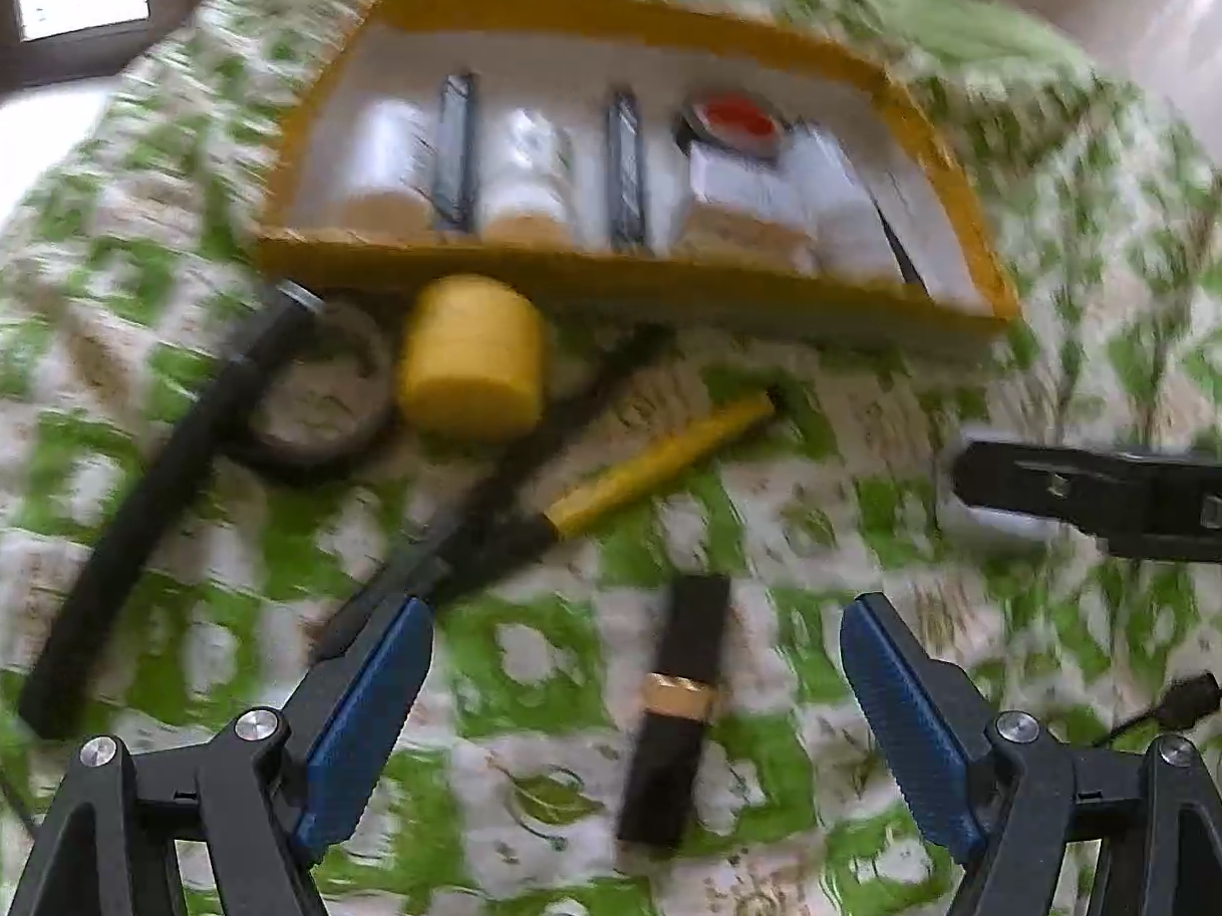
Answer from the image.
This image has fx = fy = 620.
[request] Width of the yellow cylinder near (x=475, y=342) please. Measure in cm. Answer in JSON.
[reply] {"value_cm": 3.9}
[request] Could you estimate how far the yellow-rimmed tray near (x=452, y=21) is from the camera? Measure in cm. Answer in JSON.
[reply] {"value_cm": 25.7}
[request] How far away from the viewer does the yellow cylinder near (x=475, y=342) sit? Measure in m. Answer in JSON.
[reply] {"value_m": 0.156}
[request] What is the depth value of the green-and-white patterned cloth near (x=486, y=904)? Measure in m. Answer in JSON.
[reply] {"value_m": 0.106}
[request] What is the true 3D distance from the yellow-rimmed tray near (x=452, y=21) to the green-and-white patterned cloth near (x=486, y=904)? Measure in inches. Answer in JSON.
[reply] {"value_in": 14.1}
